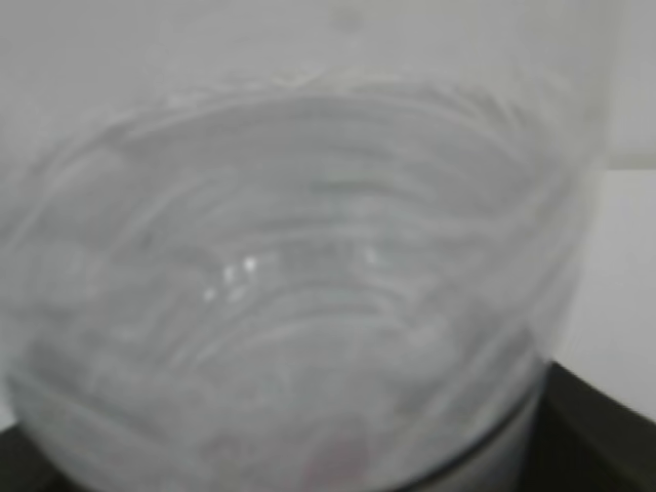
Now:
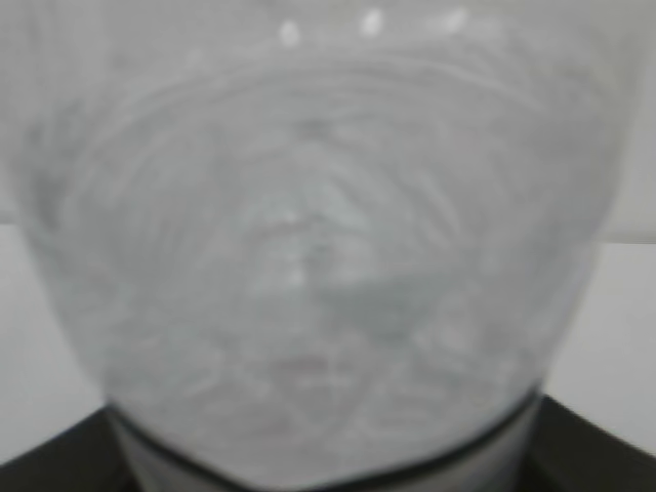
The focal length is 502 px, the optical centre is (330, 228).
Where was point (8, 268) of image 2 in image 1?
out of view
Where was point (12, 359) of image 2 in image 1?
out of view
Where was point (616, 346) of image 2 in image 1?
out of view
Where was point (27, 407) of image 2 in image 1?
out of view
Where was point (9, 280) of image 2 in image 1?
out of view
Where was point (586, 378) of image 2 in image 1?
out of view
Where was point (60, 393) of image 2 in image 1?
out of view
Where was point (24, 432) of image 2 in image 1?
out of view
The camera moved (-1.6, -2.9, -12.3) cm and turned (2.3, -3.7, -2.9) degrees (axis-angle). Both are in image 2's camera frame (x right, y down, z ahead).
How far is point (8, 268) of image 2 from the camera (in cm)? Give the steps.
Match in image 1: out of view, so can't triangulate
Depth by eye ≈ 46.4 cm
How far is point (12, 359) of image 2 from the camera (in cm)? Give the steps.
Match in image 1: out of view, so can't triangulate
Depth by eye ≈ 36.3 cm
